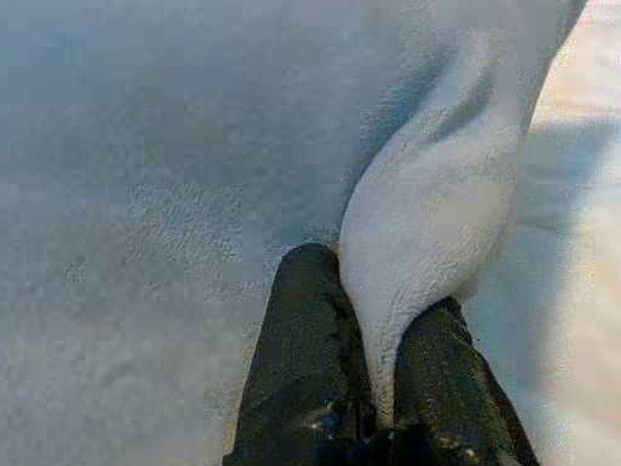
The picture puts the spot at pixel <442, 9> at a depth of 10.3 centimetres.
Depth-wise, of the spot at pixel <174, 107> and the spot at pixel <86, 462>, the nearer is the spot at pixel <86, 462>.
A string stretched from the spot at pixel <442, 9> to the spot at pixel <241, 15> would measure 4.2 centimetres.
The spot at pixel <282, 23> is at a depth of 9.6 centimetres.
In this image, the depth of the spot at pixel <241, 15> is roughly 9.4 centimetres.
